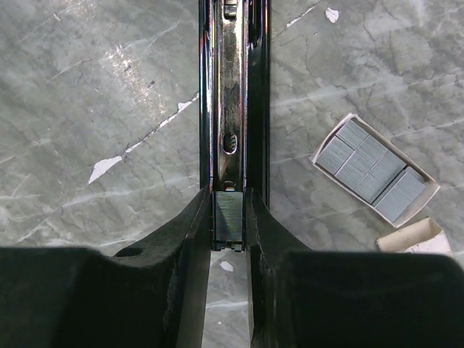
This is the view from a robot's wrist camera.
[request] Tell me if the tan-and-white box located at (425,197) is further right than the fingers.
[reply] Yep.
